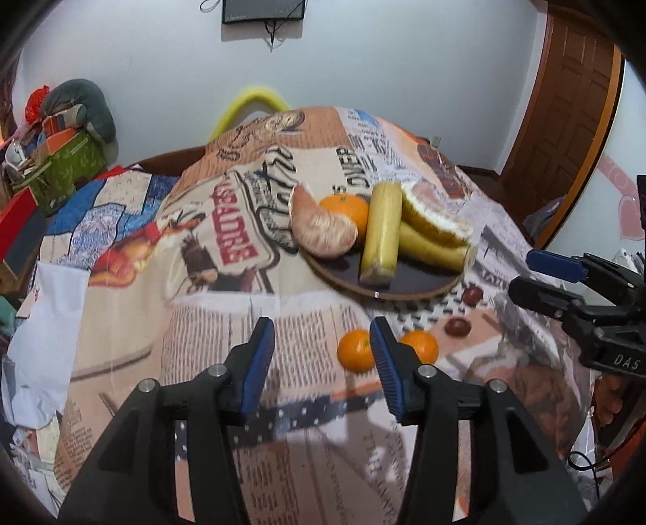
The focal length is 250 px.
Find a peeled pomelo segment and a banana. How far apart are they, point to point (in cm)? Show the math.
Peeled pomelo segment: at (320, 232), depth ≈ 23.6 cm
Banana: at (382, 232), depth ≈ 22.6 cm
Difference across the image ≈ 5.7 cm
Depth difference = 23.6 - 22.6 = 1.0 cm
Total distance = sqrt(difference across the image^2 + depth difference^2) = sqrt(5.7^2 + 1.0^2) = 5.8 cm
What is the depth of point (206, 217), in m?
0.272
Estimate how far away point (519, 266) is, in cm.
30.3
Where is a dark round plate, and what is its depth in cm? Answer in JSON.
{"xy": [420, 284], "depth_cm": 23.9}
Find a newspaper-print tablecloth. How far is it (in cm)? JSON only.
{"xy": [120, 323], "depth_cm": 19.3}
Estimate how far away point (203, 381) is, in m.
0.068
